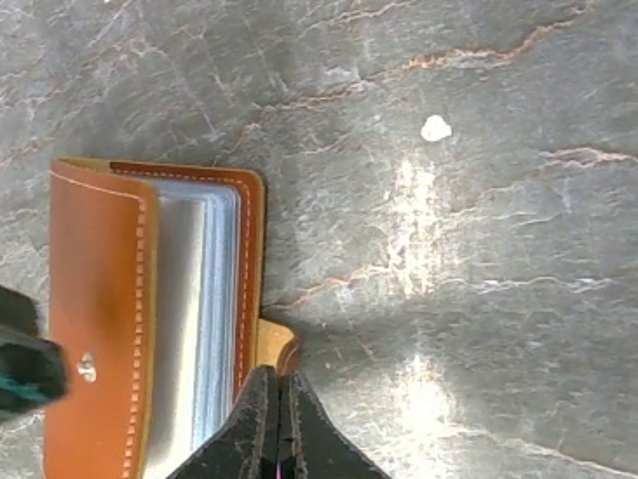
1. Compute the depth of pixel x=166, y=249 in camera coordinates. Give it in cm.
18.7
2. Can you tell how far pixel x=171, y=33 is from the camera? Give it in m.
0.205
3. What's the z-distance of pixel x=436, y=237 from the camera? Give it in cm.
17.4
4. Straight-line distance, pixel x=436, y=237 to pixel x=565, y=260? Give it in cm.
3.1
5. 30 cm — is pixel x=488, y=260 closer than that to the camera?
yes
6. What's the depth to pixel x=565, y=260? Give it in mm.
160
